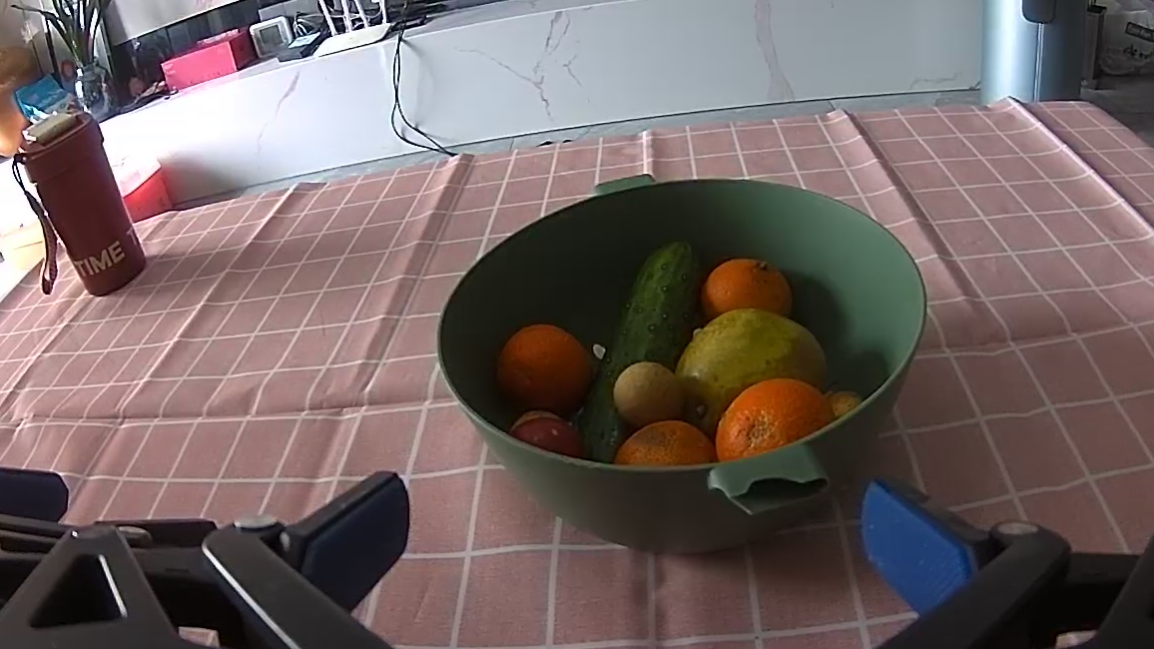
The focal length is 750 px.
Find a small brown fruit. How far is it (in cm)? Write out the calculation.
Location: (647, 392)
Edge pixels: (614, 401), (681, 385)
Apparent size = sqrt((681 - 614)**2 + (401 - 385)**2) = 69 px
Physical size ~ 2.6 cm
Distance from the camera = focal length * physical size / apparent size = 750 * 2.6 / 69 = 28.3 cm
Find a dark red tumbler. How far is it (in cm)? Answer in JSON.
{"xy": [83, 221], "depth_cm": 51.5}
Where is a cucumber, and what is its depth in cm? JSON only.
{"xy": [650, 321], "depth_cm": 33.2}
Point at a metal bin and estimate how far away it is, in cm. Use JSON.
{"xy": [1033, 26], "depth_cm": 132.8}
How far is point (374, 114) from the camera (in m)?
1.752
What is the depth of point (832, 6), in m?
1.640
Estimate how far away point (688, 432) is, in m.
0.268
